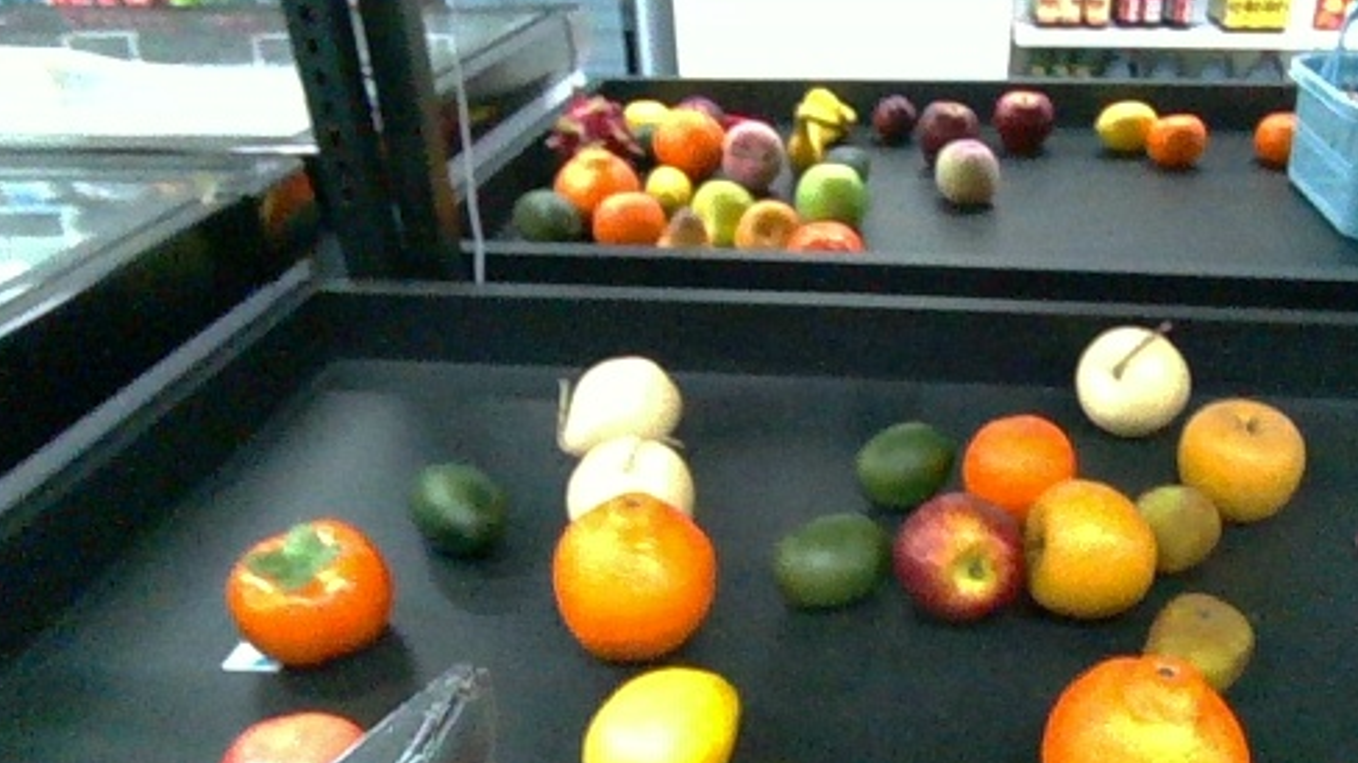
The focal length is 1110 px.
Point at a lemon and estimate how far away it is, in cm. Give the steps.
Location: (658, 747)
Endpoints: (582, 743), (733, 743)
Size in the image = 733 − 582 = 151 px
Physical size ≈ 8.2 cm
Distance from the camera = focal length × physical size ÷ size in the image = 1110 × 8.2 ÷ 151 = 60.3 cm
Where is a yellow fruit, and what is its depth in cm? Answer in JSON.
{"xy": [1120, 126], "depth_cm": 167.2}
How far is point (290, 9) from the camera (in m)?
0.961
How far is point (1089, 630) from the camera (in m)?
0.737
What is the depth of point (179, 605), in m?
0.752
